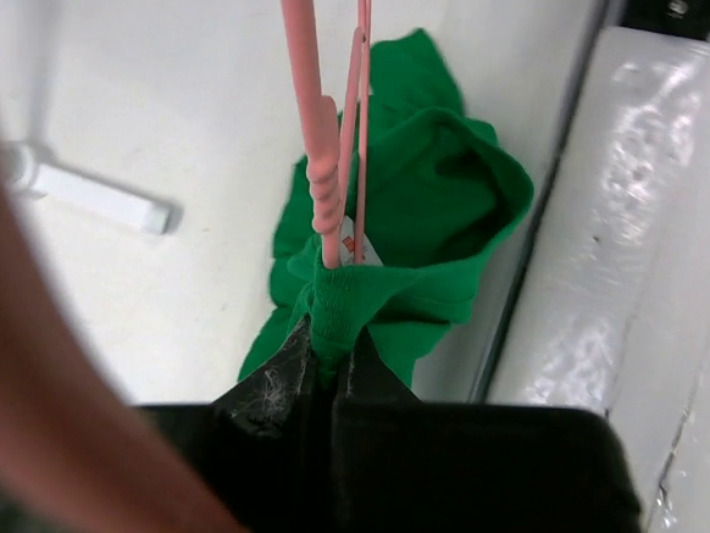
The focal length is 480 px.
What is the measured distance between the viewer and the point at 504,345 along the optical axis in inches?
15.78

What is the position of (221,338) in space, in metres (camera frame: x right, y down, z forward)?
(-0.127, 0.069, 0.455)

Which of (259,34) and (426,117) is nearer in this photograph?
(426,117)

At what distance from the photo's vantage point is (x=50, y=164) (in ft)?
1.615

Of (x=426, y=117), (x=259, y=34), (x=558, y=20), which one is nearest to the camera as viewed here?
(x=426, y=117)

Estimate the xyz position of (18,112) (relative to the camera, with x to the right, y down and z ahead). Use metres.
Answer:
(-0.364, -0.166, 0.516)

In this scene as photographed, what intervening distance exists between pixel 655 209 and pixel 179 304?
16.82 inches

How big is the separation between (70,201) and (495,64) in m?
0.425

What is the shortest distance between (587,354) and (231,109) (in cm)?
38.8

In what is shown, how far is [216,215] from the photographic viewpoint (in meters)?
0.462

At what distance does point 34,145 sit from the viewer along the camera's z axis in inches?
19.66

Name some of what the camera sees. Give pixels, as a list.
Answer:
- white label [370, 259]
- pink wire hanger [319, 162]

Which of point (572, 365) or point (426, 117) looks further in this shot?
point (572, 365)

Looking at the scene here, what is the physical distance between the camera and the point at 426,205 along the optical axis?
0.268m

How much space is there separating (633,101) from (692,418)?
256 millimetres

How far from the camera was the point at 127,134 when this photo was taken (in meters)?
0.487

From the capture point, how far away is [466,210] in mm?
270

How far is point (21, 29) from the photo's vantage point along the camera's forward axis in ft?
1.708
